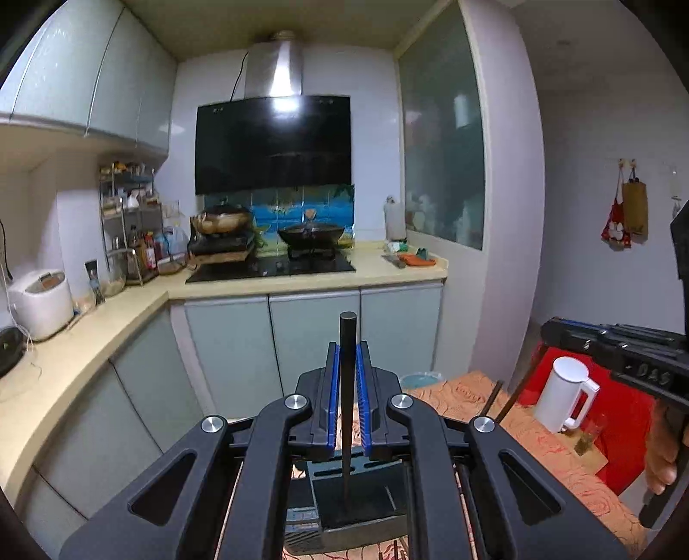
How far is pixel column 220, row 398 to pixel column 346, row 129, in centimetres? Answer in JSON.
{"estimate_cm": 153.1}
Is the dark utensil holder located at column 360, row 506 less than 9.6 cm away from where the picture was taken? Answer in JSON.
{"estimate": false}
In three-dimensional space, how far apart are pixel column 291, row 387 and the black chopstick located at column 347, row 388, in centimetres? Answer in JSON.
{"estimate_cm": 114.8}
Between pixel column 158, row 166 and the dark utensil holder located at column 360, row 506, what's the distance, in centimetres? Answer in JSON.
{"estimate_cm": 178.9}
Give the depth of the black chopstick located at column 347, row 388 relative to the camera. I need it in centimetres. Answer in JSON.
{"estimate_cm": 12.2}
Judging by depth only, is pixel column 220, row 398 nearer to the viewer than pixel column 447, row 108? Answer in JSON.
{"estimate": false}
